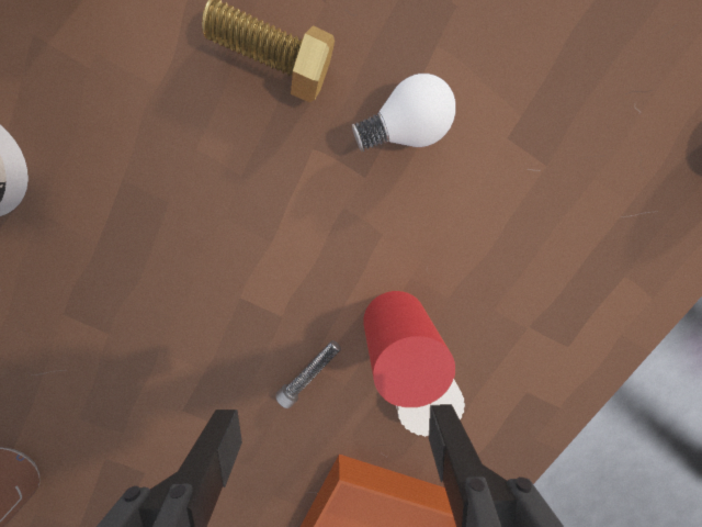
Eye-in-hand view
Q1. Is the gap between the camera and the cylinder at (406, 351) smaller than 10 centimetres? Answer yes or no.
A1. No.

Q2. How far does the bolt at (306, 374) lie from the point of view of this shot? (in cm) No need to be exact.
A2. 25 centimetres.

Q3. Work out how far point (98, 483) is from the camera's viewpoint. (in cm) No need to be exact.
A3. 29 centimetres.

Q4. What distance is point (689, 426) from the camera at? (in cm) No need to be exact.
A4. 116 centimetres.

